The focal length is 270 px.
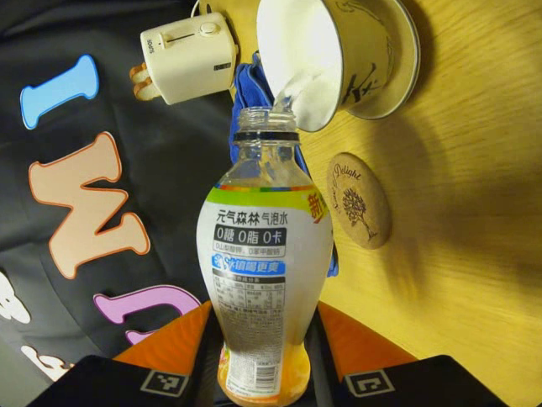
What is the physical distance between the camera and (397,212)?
0.596 ft

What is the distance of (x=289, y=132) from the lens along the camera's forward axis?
102 mm

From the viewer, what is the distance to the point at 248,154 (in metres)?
0.102

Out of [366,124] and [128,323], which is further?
[128,323]

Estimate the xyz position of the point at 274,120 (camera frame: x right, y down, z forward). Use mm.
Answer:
(1, -37, 101)

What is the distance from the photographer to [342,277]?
33.1 cm

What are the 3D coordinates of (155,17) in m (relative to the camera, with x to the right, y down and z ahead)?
(-0.319, -0.586, 0.521)

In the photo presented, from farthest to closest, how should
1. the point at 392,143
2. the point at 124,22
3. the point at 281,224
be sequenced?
the point at 124,22 → the point at 392,143 → the point at 281,224

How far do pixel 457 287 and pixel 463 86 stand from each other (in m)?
0.142

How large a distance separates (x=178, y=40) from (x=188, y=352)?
1.439 ft

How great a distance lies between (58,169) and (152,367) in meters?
0.691

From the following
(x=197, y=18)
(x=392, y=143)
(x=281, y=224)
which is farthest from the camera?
(x=197, y=18)

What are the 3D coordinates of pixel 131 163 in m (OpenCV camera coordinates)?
(-0.333, -0.107, 0.574)

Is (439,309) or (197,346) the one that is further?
(439,309)

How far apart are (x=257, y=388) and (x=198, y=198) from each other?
1.781 ft

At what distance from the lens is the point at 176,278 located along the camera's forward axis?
0.607 meters

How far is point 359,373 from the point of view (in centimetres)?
6.8

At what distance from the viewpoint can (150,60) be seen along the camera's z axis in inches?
12.77

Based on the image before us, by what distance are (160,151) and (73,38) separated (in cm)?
47.8

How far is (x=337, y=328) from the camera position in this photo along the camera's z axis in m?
0.106

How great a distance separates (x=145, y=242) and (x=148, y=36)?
49.5 centimetres

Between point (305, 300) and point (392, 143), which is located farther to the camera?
point (392, 143)

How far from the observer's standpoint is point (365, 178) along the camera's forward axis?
0.193 meters
